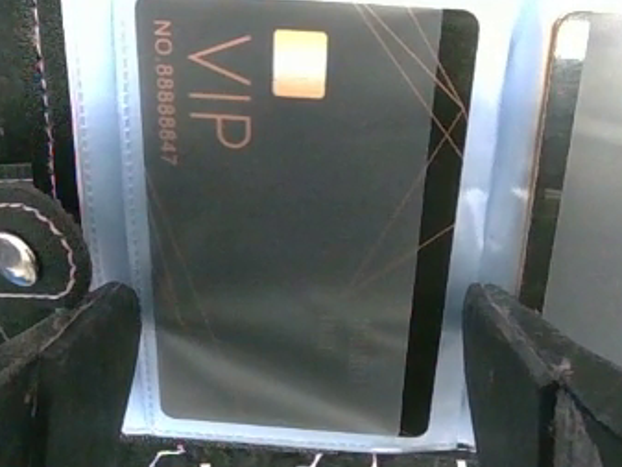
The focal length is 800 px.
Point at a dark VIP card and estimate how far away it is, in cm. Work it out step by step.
Position in the image: (305, 96)
Edge pixels: (149, 202), (453, 225)
Apparent size = sqrt((453 - 149)^2 + (225 - 202)^2) = 305 px
True size ≈ 5.4 cm
Depth = focal length * true size / apparent size = 800 * 5.4 / 305 = 14.2 cm
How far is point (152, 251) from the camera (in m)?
0.15
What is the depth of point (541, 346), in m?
0.11
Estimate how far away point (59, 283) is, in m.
0.15
